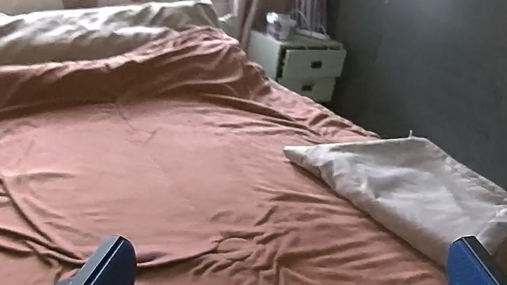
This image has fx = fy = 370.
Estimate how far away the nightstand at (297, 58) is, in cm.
190.8
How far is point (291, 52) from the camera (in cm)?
172.2
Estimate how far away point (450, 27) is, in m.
1.505
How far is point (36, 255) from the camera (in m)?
0.407
